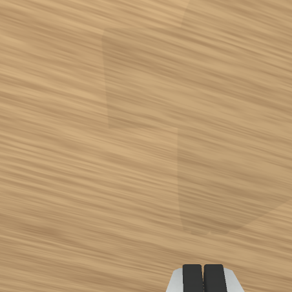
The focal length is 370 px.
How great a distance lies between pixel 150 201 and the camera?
0.122 m

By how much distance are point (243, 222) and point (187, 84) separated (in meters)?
0.053

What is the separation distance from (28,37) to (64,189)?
0.048 meters

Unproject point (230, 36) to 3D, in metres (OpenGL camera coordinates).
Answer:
(0.022, 0.029, -0.097)

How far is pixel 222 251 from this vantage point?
0.429 ft

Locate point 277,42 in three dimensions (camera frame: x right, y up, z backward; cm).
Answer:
(3.5, 2.8, -9.7)

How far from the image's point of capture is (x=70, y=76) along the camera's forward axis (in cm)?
10.4

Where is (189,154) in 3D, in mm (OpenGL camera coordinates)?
(13, -3, -114)

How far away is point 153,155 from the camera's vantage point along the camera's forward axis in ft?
0.375

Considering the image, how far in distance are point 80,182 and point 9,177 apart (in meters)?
0.022

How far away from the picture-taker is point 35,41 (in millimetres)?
100

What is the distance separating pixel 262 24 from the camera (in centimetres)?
9.5

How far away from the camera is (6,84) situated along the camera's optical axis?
10.6 centimetres

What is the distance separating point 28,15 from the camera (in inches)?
3.83

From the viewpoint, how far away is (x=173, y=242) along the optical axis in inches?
5.11
